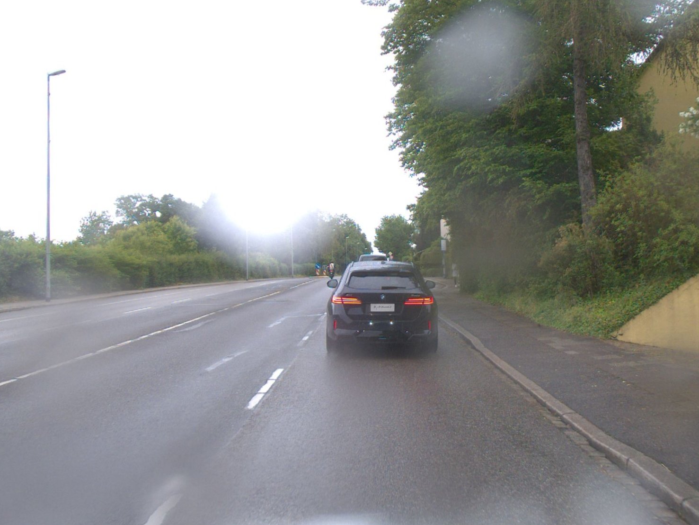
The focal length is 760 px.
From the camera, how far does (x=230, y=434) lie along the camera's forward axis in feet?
22.7

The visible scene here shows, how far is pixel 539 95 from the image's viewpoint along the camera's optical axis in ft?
63.3

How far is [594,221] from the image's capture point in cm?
1738

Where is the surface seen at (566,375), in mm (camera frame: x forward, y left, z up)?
(9773, -2809, -1392)

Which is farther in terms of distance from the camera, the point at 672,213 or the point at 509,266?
the point at 509,266

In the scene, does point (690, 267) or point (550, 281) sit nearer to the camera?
point (690, 267)

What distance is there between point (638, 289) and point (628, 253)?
183cm

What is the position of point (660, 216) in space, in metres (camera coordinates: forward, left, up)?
(15.42, -6.40, 0.90)

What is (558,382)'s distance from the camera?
9.42 m

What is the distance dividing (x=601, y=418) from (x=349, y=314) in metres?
5.23

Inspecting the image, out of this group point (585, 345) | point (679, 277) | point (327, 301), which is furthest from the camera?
point (679, 277)

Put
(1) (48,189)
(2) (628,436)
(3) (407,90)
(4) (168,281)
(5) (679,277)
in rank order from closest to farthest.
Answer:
(2) (628,436) < (5) (679,277) < (3) (407,90) < (1) (48,189) < (4) (168,281)

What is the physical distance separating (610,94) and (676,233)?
6.19 meters

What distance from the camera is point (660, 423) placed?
6774mm

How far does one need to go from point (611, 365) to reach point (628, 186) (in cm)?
605

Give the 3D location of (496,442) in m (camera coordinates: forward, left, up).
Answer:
(6.50, -1.26, -1.47)

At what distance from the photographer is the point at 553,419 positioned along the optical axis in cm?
742

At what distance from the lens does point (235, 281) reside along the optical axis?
2911 inches

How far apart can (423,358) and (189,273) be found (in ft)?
173

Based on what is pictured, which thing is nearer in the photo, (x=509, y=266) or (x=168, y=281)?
(x=509, y=266)

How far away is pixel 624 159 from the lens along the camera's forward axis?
61.5 feet

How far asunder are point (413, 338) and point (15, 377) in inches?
221

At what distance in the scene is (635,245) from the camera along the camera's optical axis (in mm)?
16709
